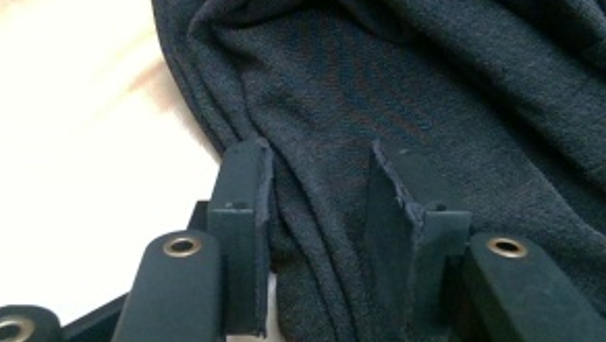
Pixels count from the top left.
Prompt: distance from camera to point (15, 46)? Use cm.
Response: About 12.5 cm.

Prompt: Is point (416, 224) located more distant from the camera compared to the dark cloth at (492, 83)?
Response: No

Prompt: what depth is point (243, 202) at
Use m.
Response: It's 0.075 m away.

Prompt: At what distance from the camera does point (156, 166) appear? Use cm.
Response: Approximately 11.5 cm.

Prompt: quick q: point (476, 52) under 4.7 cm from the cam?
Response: No

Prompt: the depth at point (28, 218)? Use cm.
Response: Depth: 10.6 cm.

